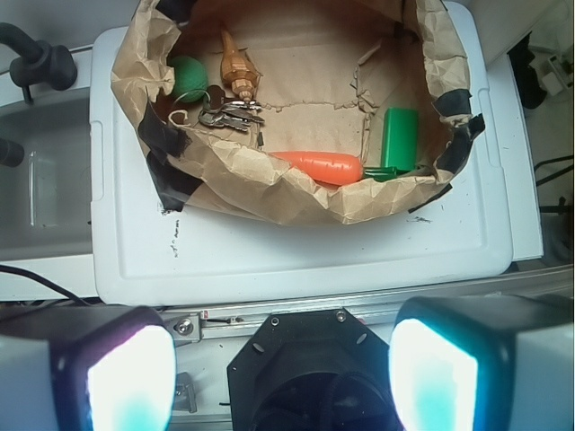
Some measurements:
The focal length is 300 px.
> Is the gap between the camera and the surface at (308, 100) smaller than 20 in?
Yes.
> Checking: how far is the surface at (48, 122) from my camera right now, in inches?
It's roughly 12.5 in from the lens.
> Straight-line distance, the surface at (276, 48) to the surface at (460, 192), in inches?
9.4 in
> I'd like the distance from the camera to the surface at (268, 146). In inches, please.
The depth is 11.2 in.
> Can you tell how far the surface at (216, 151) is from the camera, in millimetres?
The depth is 187 mm.
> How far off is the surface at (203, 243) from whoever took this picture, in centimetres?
29.1 cm, roughly.
